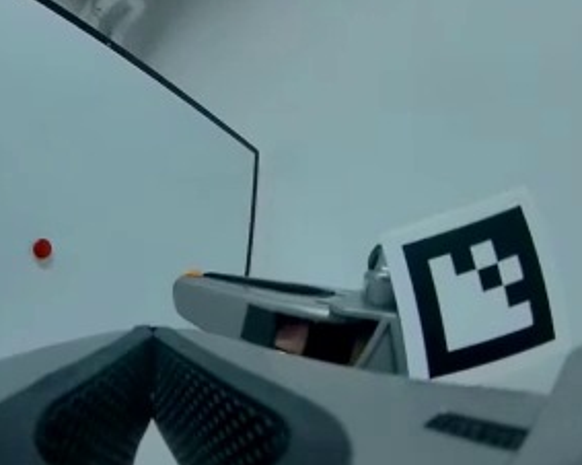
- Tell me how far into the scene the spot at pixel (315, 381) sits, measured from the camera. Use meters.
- That's 0.089 m.
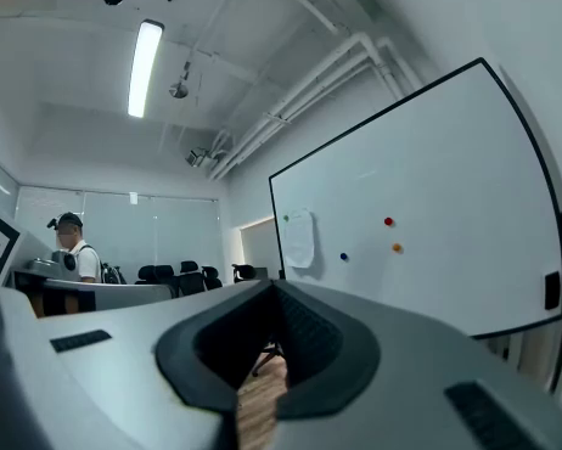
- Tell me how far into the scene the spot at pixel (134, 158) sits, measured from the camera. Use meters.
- That's 2.556 m.
